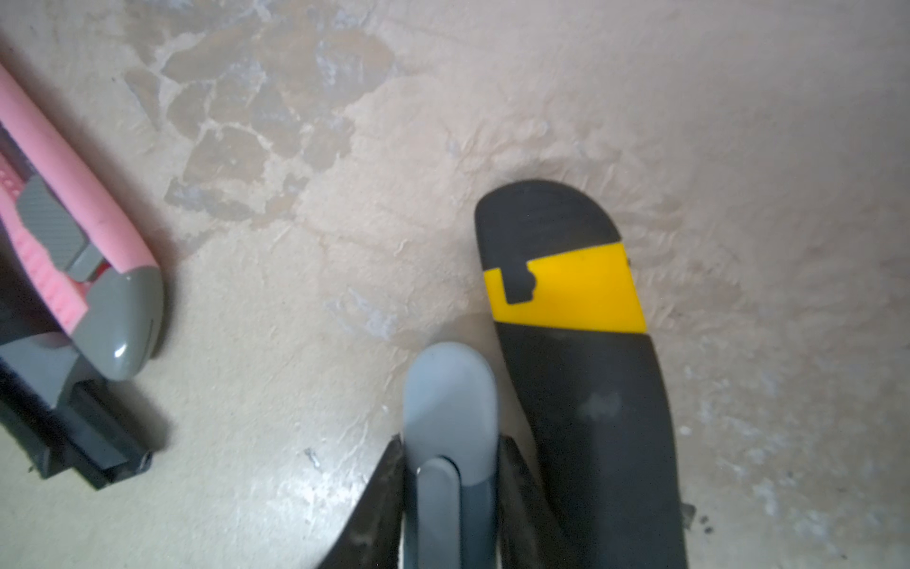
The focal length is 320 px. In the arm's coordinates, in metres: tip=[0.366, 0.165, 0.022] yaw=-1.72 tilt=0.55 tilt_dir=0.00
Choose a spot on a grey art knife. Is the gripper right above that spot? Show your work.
Grey art knife: pixel (449, 389)
Where the gripper would land: (451, 464)
Error right in the image ~ 0.001 m
Error up in the image ~ 0.023 m
Image right, in the arm's axes = (cos(yaw), sin(yaw)) = (cos(-1.72), sin(-1.72)) = (-0.149, -0.989)
Image up, in the arm's axes = (-sin(yaw), cos(yaw)) = (0.989, -0.149)
Move = error right * image right + error up * image up = 0.001 * (-0.149, -0.989) + 0.023 * (0.989, -0.149) = (0.023, -0.004) m
New position = tip + move = (0.366, 0.165) + (0.023, -0.004) = (0.389, 0.161) m
Length of the move = sqrt(0.023**2 + (-0.004)**2) = 0.023 m
Lined up (within 0.02 m)? 0.023 >= 0.02, so no
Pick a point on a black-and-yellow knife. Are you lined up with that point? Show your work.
Black-and-yellow knife: pixel (581, 344)
Where the gripper would land: (451, 464)
Error right in the image ~ 0.034 m
Error up in the image ~ 0.034 m
Image right, in the arm's axes = (cos(yaw), sin(yaw)) = (cos(-1.72), sin(-1.72)) = (-0.149, -0.989)
Image up, in the arm's axes = (-sin(yaw), cos(yaw)) = (0.989, -0.149)
Move = error right * image right + error up * image up = 0.034 * (-0.149, -0.989) + 0.034 * (0.989, -0.149) = (0.029, -0.039) m
New position = tip + move = (0.366, 0.165) + (0.029, -0.039) = (0.395, 0.126) m
Length of the move = sqrt(0.029**2 + (-0.039)**2) = 0.049 m
Lined up (within 0.02 m)? 0.049 >= 0.02, so no
